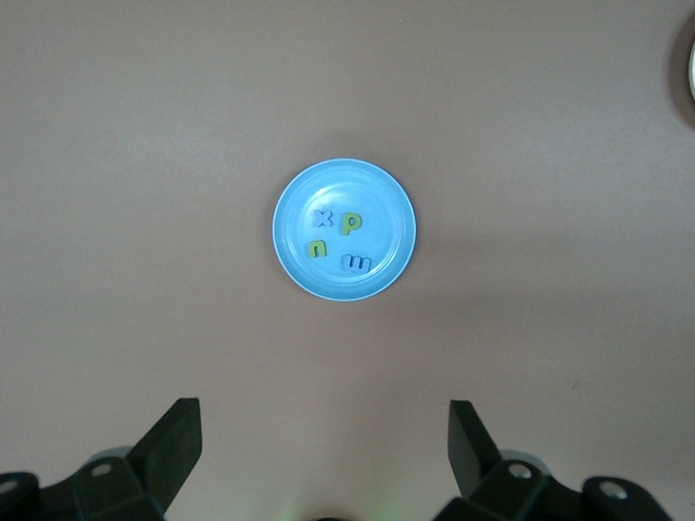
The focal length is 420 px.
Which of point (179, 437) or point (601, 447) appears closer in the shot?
point (179, 437)

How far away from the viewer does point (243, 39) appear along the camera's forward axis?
564mm

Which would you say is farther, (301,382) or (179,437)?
(301,382)

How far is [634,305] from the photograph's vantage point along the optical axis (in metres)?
0.641

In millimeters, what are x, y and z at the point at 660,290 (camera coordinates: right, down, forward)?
(474, 39, 637)

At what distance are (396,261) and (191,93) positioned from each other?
1.206ft

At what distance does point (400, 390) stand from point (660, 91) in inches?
22.48

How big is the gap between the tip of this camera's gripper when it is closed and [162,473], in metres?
0.062

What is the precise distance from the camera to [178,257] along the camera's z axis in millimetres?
617

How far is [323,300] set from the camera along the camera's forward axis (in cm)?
63.2

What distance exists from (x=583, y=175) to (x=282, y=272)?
460mm

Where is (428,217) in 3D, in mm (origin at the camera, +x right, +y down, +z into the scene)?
(112, -69, 611)

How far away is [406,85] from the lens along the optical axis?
1.897 ft

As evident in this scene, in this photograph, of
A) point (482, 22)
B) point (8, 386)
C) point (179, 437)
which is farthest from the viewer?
point (8, 386)

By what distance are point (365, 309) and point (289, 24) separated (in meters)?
0.411

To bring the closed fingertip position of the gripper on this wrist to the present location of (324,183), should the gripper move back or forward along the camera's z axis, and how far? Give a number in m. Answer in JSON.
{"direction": "forward", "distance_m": 0.430}

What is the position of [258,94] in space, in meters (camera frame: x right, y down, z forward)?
(-0.127, -0.235, 0.578)

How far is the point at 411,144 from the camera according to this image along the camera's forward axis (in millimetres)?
593

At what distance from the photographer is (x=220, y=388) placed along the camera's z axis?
65.5 cm

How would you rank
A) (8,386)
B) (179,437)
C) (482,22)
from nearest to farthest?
(179,437) < (482,22) < (8,386)

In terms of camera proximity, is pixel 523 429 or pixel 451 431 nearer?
pixel 451 431

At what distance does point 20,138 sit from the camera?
58.2 centimetres

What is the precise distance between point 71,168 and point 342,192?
0.386 m

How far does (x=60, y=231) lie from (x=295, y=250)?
345 millimetres

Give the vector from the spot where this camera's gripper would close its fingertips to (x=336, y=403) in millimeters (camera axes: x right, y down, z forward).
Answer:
(-13, 155, 498)

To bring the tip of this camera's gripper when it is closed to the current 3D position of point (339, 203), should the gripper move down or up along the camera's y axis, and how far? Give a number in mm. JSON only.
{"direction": "up", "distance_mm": 150}

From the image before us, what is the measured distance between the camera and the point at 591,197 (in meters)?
0.610
